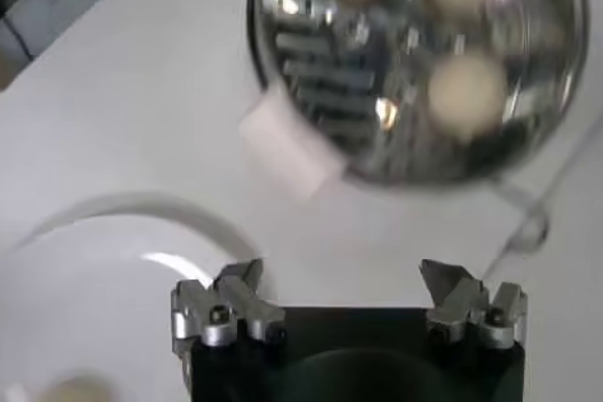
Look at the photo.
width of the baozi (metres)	0.069
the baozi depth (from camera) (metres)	0.371
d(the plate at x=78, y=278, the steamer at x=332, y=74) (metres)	0.353
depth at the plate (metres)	0.454
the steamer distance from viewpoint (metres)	0.383
